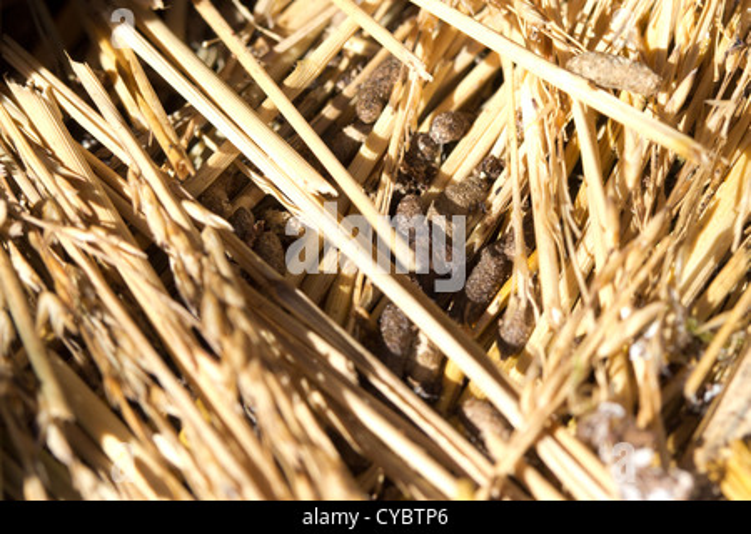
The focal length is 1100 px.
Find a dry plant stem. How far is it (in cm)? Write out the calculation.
Pixel: (362, 259)
Opposite edges: (122, 32), (516, 413)
Apparent size = sqrt((516 - 122)^2 + (413 - 32)^2) = 548 px
True size ≈ 7.3 cm
Depth = focal length * true size / apparent size = 1100 * 7.3 / 548 = 14.7 cm
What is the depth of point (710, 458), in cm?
13.5
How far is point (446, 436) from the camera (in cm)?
14.0
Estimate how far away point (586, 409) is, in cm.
13.5
